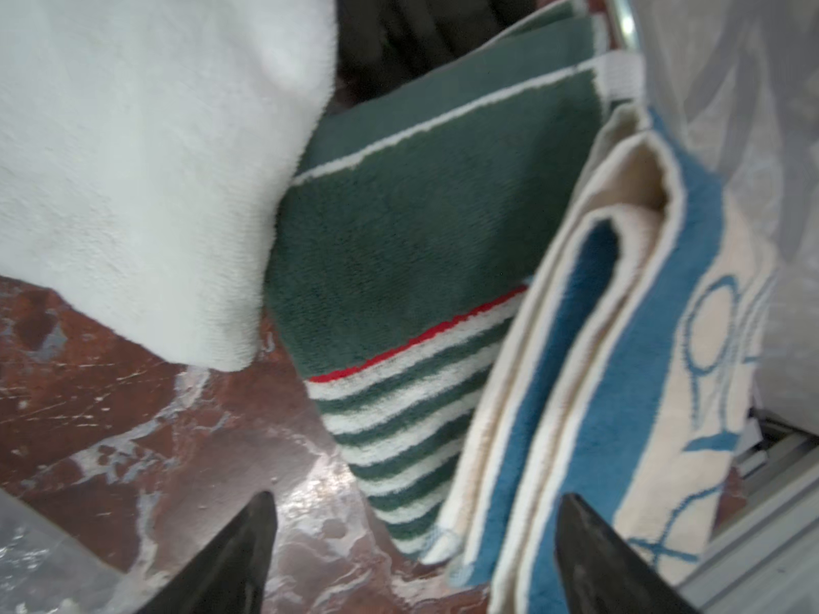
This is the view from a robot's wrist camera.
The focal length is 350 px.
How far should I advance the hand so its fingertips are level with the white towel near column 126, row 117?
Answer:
2.3 inches along the approach axis.
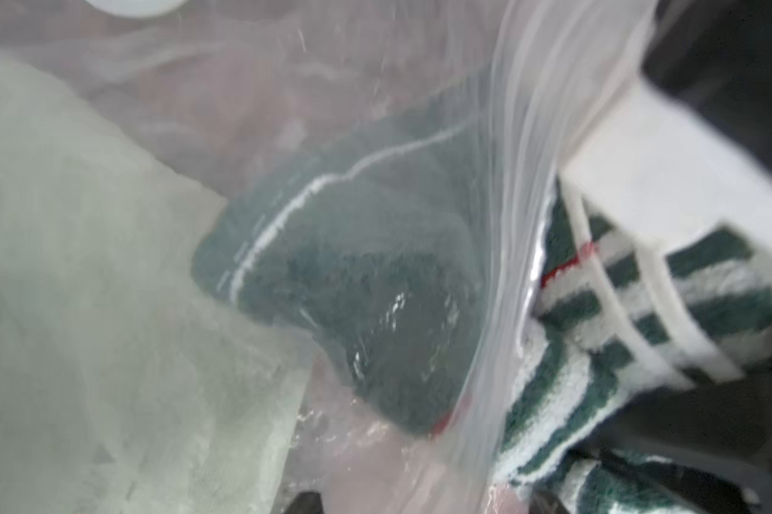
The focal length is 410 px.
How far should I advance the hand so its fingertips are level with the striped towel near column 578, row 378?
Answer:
1.2 inches along the approach axis.
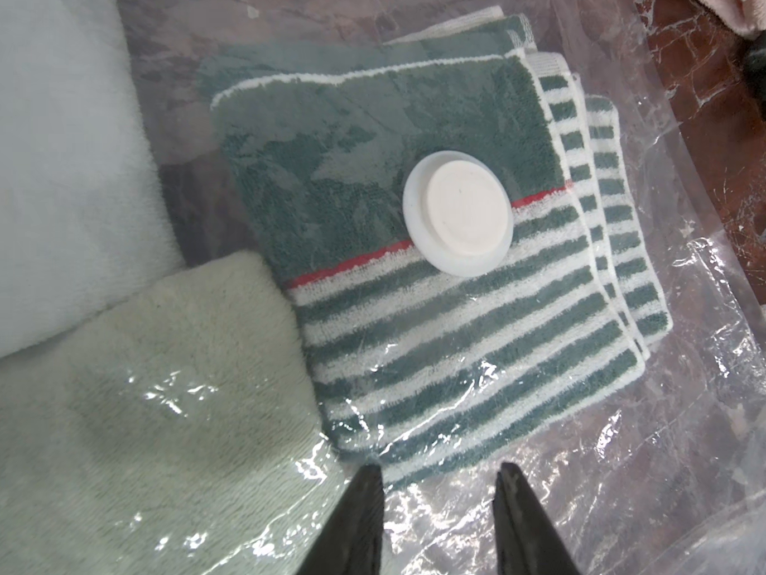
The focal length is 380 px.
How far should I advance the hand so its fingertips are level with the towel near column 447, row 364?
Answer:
2.5 inches along the approach axis.
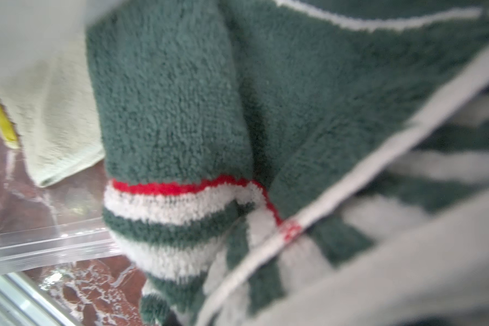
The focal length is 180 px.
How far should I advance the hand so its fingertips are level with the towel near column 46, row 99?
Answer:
3.2 inches along the approach axis.
